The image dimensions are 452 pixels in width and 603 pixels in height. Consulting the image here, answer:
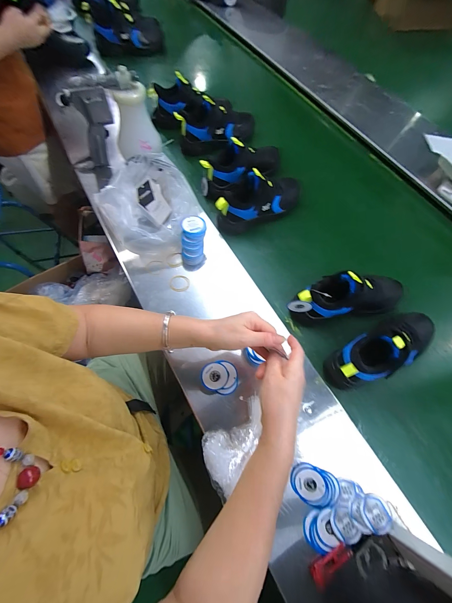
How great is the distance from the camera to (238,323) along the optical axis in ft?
1.177

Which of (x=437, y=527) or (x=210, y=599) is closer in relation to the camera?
(x=210, y=599)

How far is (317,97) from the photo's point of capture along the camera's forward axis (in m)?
0.878

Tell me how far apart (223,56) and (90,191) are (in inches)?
34.79

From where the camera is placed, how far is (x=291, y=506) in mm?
568

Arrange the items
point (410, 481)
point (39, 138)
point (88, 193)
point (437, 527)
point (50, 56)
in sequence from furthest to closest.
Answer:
point (39, 138)
point (50, 56)
point (88, 193)
point (410, 481)
point (437, 527)

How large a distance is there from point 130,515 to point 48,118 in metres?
1.085

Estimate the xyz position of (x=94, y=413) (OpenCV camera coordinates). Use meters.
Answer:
(-0.156, 0.133, 0.296)

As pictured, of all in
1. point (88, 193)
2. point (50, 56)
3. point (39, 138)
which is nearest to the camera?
point (88, 193)

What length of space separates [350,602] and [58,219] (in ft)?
5.638

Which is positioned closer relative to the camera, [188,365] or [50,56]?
[188,365]

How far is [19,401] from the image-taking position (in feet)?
0.742

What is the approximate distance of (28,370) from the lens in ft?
0.817

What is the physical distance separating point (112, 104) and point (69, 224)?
1034 millimetres

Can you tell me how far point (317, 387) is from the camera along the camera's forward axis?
0.468 meters

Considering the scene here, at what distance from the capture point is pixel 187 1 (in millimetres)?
1123

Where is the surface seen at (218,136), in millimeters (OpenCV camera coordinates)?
(-21, -488, 737)

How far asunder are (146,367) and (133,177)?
45.0 centimetres

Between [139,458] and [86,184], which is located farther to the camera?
[86,184]

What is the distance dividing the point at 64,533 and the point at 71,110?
1.029m

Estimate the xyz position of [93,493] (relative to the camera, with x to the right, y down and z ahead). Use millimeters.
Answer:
(-134, 195, 253)

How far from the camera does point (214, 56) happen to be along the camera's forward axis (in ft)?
3.292

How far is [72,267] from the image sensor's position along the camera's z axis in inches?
40.98
